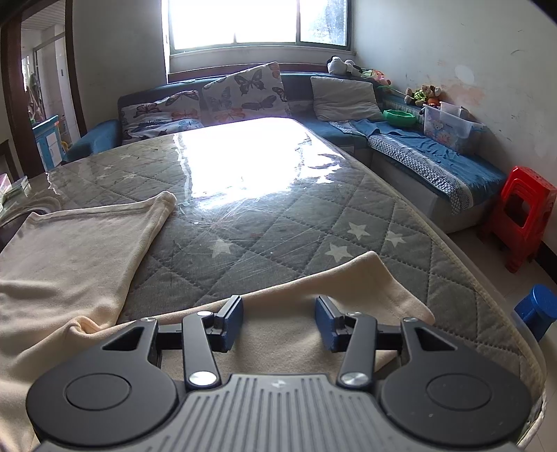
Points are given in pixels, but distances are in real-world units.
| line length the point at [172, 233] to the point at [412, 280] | 22.1 centimeters. |
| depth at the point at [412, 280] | 18.9 centimeters. |
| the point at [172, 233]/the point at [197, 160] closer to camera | The point at [172, 233]. |
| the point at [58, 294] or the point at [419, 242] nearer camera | The point at [58, 294]. |
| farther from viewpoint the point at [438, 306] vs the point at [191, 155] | The point at [191, 155]. |
